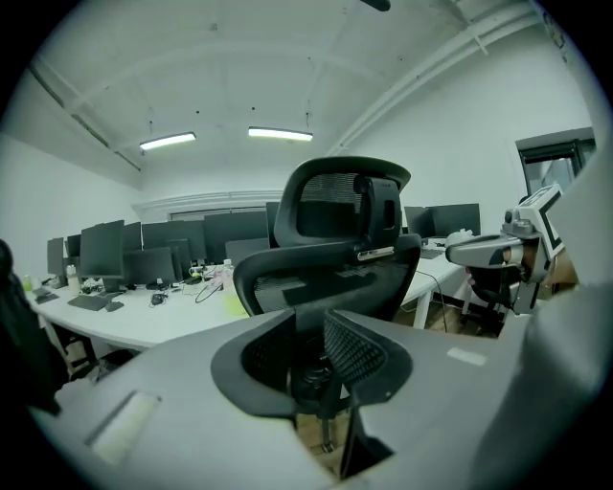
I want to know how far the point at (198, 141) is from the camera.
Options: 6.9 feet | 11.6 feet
6.9 feet
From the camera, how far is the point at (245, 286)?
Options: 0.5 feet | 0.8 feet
0.8 feet
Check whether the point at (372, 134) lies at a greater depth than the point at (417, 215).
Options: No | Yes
Yes
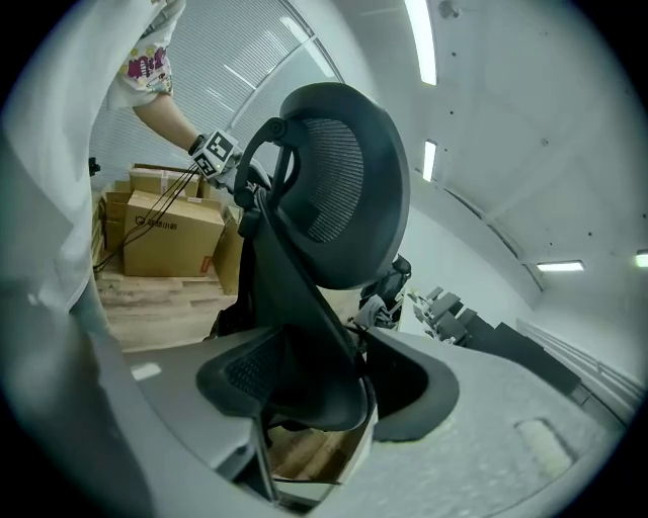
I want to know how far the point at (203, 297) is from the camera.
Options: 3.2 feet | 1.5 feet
3.2 feet
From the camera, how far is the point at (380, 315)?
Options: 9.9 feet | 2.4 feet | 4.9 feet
4.9 feet
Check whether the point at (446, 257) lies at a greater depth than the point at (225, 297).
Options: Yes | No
Yes
